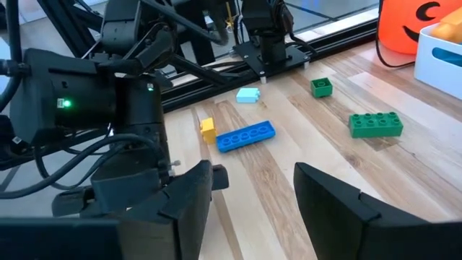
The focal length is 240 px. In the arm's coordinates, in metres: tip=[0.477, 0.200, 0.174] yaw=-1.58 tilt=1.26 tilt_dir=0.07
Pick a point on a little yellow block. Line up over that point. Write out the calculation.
Little yellow block: pixel (208, 129)
Where the gripper would land: below the image
Error right in the image ≈ -0.088 m
Error up in the image ≈ 0.234 m
Image right, in the arm's axes = (cos(yaw), sin(yaw)) = (cos(-1.58), sin(-1.58)) = (-0.009, -1.000)
Image up, in the arm's axes = (-sin(yaw), cos(yaw)) = (1.000, -0.009)
Move = error right * image right + error up * image up = -0.088 * (-0.009, -1.000) + 0.234 * (1.000, -0.009) = (0.235, 0.086) m
Goal = tip + move = (0.477, 0.200) + (0.235, 0.086) = (0.712, 0.286) m
Length of the move = sqrt(0.235^2 + 0.086^2) = 0.250 m
Lined up before the move (within 0.02 m)? 0.250 >= 0.02, so no
